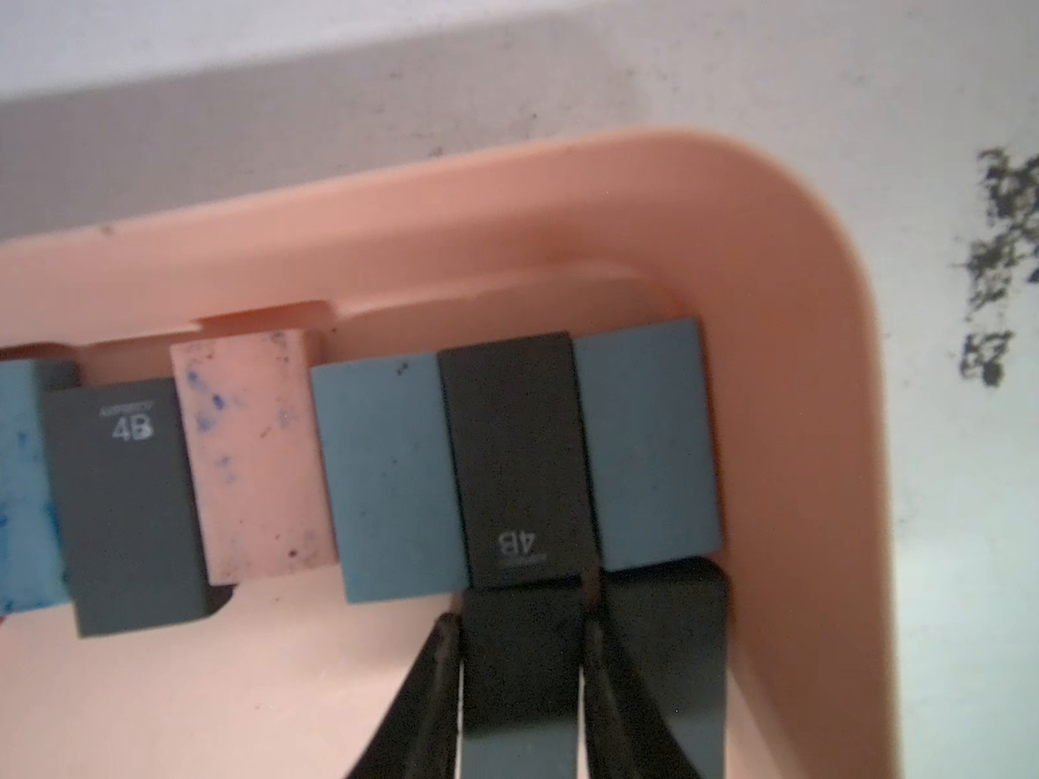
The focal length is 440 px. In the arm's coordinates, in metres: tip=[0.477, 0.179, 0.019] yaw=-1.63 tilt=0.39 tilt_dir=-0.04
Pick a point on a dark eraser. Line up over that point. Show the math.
Dark eraser: at (520, 682)
Spot straight below the gripper: (524, 634)
Offset right in the image ~ -0.001 m
Offset up in the image ~ -0.005 m
Image right, in the arm's axes = (cos(yaw), sin(yaw)) = (cos(-1.63), sin(-1.63)) = (-0.059, -0.998)
Image up, in the arm's axes = (-sin(yaw), cos(yaw)) = (0.998, -0.059)
Move = offset right * image right + offset up * image up = -0.001 * (-0.059, -0.998) + (-0.005) * (0.998, -0.059) = (-0.005, 0.001) m
New position = tip + move = (0.477, 0.179) + (-0.005, 0.001) = (0.472, 0.180) m
Length of the move = sqrt((-0.005)**2 + 0.001**2) = 0.005 m
Lined up before the move (within 0.02 m)? 0.005 < 0.02, so yes
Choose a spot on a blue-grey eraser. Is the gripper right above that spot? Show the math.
Blue-grey eraser: at (383, 471)
Spot straight below the gripper: (524, 634)
Offset right in the image ~ -0.027 m
Offset up in the image ~ 0.035 m
Image right, in the arm's axes = (cos(yaw), sin(yaw)) = (cos(-1.63), sin(-1.63)) = (-0.059, -0.998)
Image up, in the arm's axes = (-sin(yaw), cos(yaw)) = (0.998, -0.059)
Move = offset right * image right + offset up * image up = -0.027 * (-0.059, -0.998) + 0.035 * (0.998, -0.059) = (0.037, 0.025) m
New position = tip + move = (0.477, 0.179) + (0.037, 0.025) = (0.514, 0.204) m
Length of the move = sqrt(0.037**2 + 0.025**2) = 0.045 m
Lined up (within 0.02 m)? 0.045 >= 0.02, so no
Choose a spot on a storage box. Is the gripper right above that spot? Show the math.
Storage box: at (834, 320)
Spot straight below the gripper: (524, 634)
Offset right in the image ~ 0.040 m
Offset up in the image ~ 0.061 m
Image right, in the arm's axes = (cos(yaw), sin(yaw)) = (cos(-1.63), sin(-1.63)) = (-0.059, -0.998)
Image up, in the arm's axes = (-sin(yaw), cos(yaw)) = (0.998, -0.059)
Move = offset right * image right + offset up * image up = 0.040 * (-0.059, -0.998) + 0.061 * (0.998, -0.059) = (0.059, -0.044) m
New position = tip + move = (0.477, 0.179) + (0.059, -0.044) = (0.536, 0.135) m
Length of the move = sqrt(0.059**2 + (-0.044)**2) = 0.074 m
Lined up (within 0.02 m)? 0.074 >= 0.02, so no
